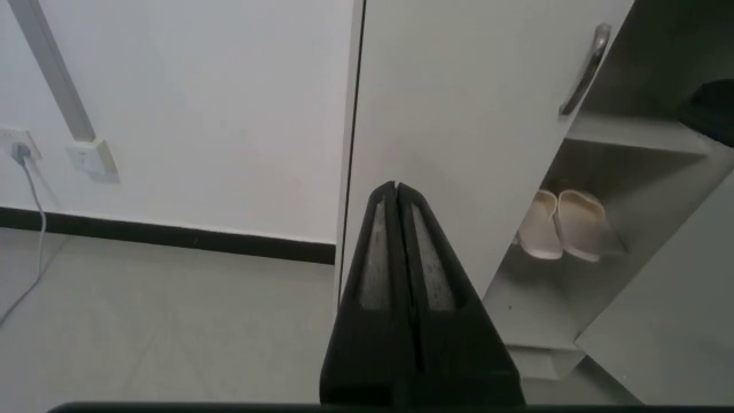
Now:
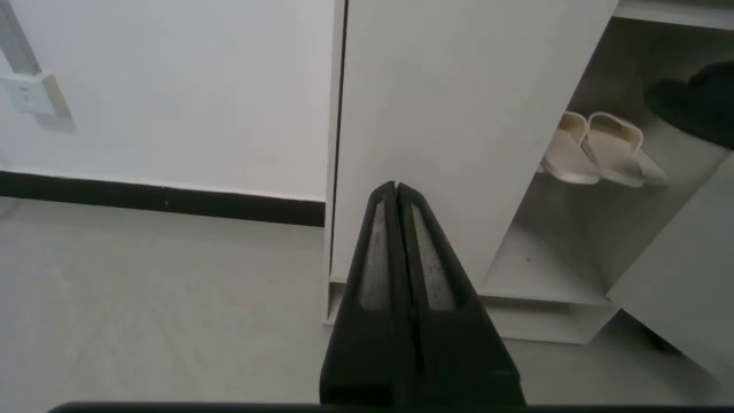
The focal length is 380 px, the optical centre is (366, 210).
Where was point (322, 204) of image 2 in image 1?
[333, 246]
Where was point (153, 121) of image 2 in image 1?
[187, 177]
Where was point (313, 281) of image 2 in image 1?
[323, 317]
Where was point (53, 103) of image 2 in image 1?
[104, 163]
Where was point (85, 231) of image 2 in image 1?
[126, 266]
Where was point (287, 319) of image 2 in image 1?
[300, 352]
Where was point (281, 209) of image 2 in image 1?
[295, 249]
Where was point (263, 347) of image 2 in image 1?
[279, 376]
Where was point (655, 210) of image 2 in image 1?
[614, 276]
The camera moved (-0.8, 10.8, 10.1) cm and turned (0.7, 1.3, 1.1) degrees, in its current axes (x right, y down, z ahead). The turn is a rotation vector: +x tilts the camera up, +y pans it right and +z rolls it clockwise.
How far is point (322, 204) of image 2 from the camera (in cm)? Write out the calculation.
Match in image 1: (333, 246)
Lens distortion: small
Without the rotation = (333, 246) rotated by (-0.7, -1.3, -1.1) degrees = (325, 251)
Parallax in y = 251 - 204 = 47 px
Pixels from centre = 251 - 210 = 41 px
Depth = (focal length × move down - pixels from centre × move ahead) / parallax = (380 × 10.8 - 41 × 10.1) / 47 = (4104 - 414.1) / 47 = 3689.9 / 47 = 78.5 cm
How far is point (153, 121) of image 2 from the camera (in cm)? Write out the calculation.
Match in image 1: (187, 177)
Lens distortion: small
Without the rotation = (187, 177) rotated by (-0.7, -1.3, -1.1) degrees = (176, 185)
Parallax in y = 185 - 121 = 64 px
Pixels from centre = 185 - 210 = -25 px
Depth = (focal length × move down - pixels from centre × move ahead) / parallax = (380 × 10.8 - (-25) × 10.1) / 64 = (4104 - (-252.5)) / 64 = 4356.5 / 64 = 68.1 cm
